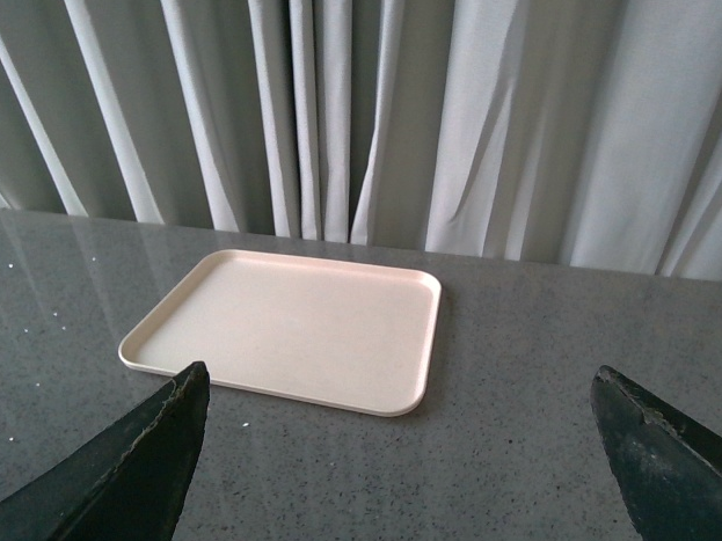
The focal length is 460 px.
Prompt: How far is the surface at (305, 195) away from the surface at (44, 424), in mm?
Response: around 388 millimeters

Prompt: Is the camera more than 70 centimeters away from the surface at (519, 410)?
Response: no

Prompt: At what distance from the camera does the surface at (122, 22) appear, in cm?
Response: around 58.1 centimeters

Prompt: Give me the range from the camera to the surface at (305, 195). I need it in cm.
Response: around 63.2 centimeters

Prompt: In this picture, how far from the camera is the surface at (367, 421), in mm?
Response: around 396 millimeters

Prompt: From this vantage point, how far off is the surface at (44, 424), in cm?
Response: around 39.6 centimeters

